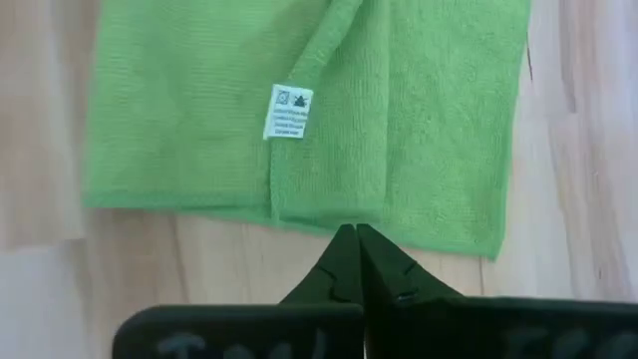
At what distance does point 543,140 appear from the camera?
0.601ft

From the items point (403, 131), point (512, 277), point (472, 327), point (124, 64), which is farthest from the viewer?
point (512, 277)

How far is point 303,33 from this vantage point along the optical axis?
0.144 metres

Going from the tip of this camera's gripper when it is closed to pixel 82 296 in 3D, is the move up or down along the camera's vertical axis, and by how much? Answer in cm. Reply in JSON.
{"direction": "down", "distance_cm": 2.8}

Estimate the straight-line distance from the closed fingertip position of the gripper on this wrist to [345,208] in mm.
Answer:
36

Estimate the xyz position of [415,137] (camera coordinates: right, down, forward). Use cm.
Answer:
(4.6, -2.1, 15.7)

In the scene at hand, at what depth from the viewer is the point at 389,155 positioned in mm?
153

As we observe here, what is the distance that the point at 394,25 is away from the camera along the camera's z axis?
154 mm

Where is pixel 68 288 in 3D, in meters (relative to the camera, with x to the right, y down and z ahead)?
(-0.100, 0.043, 0.127)

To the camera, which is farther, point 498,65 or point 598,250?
point 598,250

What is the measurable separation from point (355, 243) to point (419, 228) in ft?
0.261

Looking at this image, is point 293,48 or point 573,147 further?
point 573,147

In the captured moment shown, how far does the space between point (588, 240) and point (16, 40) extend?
298mm

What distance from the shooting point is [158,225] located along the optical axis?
0.439 feet

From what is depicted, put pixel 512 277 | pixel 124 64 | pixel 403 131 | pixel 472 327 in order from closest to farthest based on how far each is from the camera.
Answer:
pixel 472 327 → pixel 124 64 → pixel 403 131 → pixel 512 277

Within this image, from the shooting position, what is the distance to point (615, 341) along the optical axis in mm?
36

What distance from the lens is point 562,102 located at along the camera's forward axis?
0.186 metres

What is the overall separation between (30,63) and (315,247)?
0.136m

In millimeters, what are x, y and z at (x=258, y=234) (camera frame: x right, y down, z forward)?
(-27, 24, 143)

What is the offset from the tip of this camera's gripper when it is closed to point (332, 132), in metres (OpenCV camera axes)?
(-0.005, -0.040, 0.035)

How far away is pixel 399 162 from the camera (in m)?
0.155

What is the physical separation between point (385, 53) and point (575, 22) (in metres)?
0.131

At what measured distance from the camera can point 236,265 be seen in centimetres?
14.2

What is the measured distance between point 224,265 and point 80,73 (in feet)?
0.319

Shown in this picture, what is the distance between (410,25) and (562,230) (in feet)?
0.479

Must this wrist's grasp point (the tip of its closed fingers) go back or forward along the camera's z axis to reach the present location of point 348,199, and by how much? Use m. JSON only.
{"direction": "forward", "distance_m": 0.035}

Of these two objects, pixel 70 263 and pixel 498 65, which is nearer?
pixel 70 263
